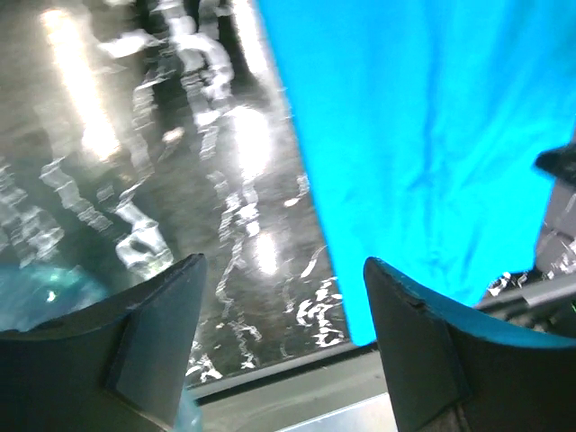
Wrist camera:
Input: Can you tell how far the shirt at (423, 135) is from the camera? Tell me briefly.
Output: About 23.2 centimetres.
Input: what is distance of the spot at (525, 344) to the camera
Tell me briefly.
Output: Around 5.8 centimetres.
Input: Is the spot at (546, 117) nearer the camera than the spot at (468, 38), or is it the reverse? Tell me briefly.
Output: The spot at (468, 38).
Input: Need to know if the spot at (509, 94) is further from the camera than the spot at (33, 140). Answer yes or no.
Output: Yes
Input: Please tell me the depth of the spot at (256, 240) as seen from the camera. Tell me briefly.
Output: I'd estimate 25.5 centimetres.
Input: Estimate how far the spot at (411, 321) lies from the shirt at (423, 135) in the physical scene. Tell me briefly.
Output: About 17.0 centimetres, straight-line.
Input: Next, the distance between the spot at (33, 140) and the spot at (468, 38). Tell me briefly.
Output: Around 24.0 centimetres, point to point.
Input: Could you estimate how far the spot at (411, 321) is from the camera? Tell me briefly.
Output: The camera is 9.5 centimetres from the spot at (411, 321).
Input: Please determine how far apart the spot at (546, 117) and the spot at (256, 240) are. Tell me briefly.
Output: It comes to 23.5 centimetres.
